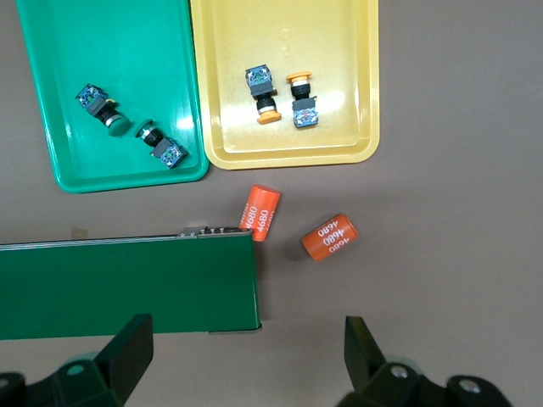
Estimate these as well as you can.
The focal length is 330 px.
The camera's distance to point column 47, row 209 comes out to 22 inches.
Looking through the camera, point column 436, row 314 is about 22 inches away.
Point column 474, row 278 and point column 293, row 387 sit about 15 inches from each other.
The camera sees point column 515, row 321 at a depth of 22 inches.
Looking through the camera, point column 300, row 115 is about 19 inches away.
Point column 474, row 278 has a depth from the camera of 22 inches.
Between point column 293, row 387 and point column 205, row 78, the nearer to the camera turns out to be point column 205, row 78.
